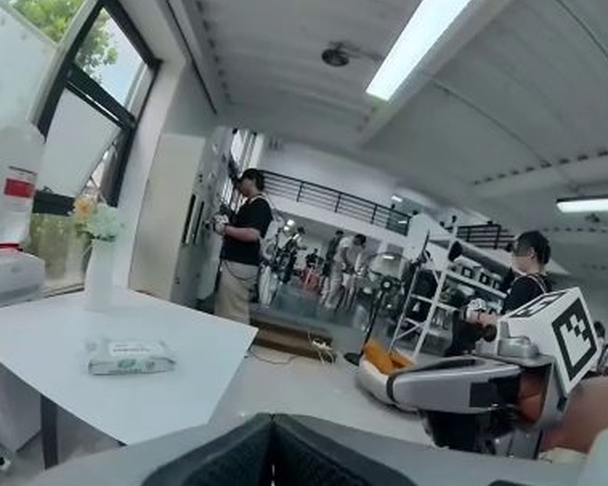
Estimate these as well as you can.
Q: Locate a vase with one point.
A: (97,275)
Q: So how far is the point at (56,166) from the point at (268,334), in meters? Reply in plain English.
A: The segment joining the point at (56,166) and the point at (268,334) has a length of 2.63 m.
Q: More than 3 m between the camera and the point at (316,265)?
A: yes
